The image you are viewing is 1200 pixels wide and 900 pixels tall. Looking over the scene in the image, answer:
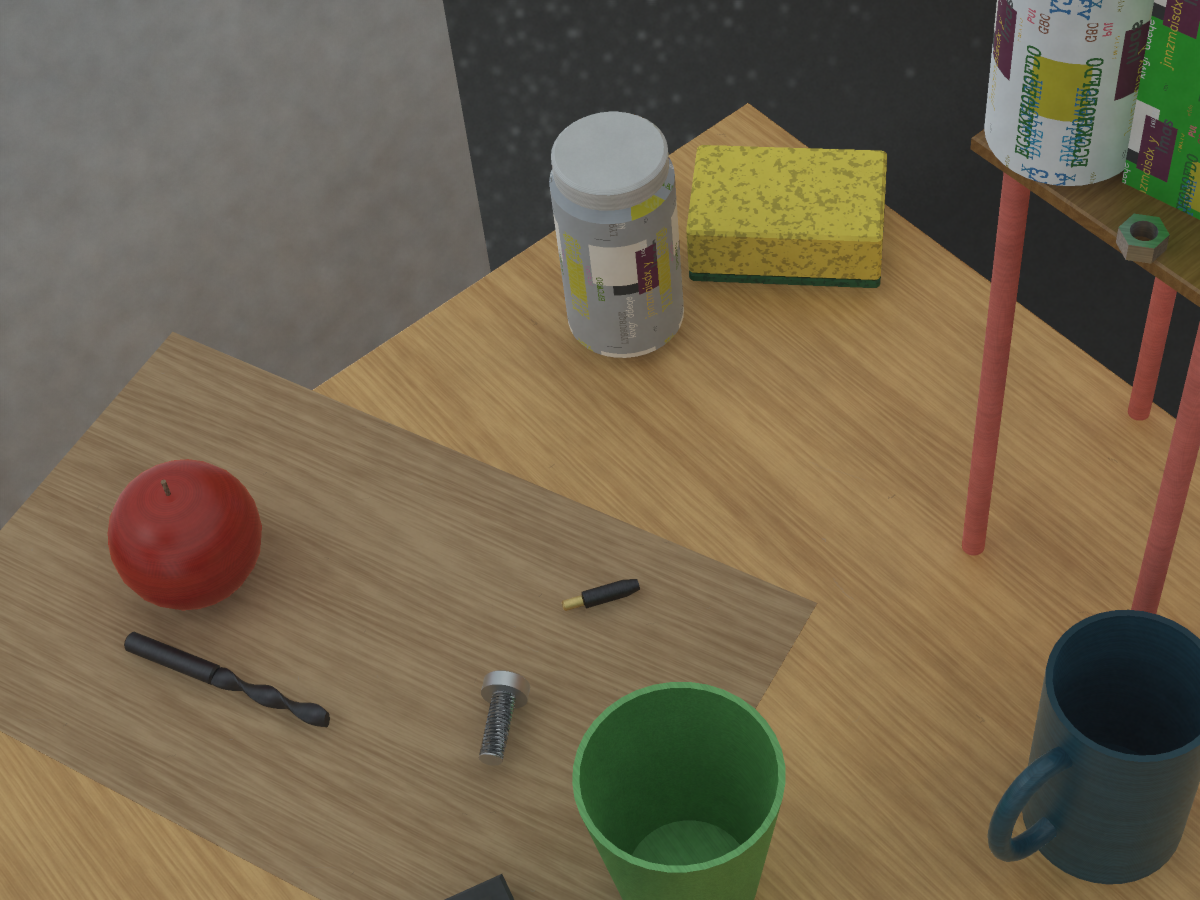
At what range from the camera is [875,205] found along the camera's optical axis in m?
1.121

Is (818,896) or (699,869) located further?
(818,896)

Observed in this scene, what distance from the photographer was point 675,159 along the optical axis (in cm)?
121.1

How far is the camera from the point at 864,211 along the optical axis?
1119 mm

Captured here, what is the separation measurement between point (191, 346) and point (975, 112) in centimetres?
115.2

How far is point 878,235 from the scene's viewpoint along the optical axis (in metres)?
1.108

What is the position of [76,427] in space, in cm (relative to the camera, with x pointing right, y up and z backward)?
(-39.5, 1.7, -154.8)

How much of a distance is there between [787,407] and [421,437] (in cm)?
19.6

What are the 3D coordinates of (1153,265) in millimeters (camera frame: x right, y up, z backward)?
(205, 68, -760)

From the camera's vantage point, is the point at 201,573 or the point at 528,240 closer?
the point at 201,573

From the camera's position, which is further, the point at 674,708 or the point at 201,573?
the point at 201,573

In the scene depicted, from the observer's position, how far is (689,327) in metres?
1.132

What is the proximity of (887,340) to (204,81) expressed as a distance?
0.565 metres

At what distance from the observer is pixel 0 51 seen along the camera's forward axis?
1.297m

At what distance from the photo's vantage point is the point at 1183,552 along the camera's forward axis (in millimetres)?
1019

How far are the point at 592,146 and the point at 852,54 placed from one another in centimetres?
117.5

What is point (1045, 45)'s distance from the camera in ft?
2.385
